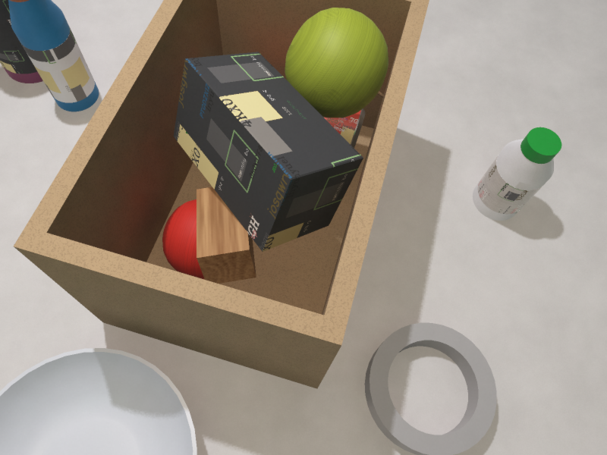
Give the depth of the bottle at x=517, y=174 relative to the camera. In centimeters, please.
I'd say 44.5 centimeters.
Which is nearer in depth, the spot at x=517, y=159 or the block at x=221, y=241?
the block at x=221, y=241
Can you tell how far the box at x=262, y=146 is from the camera in centimeters?
Its depth is about 31.0 centimeters.
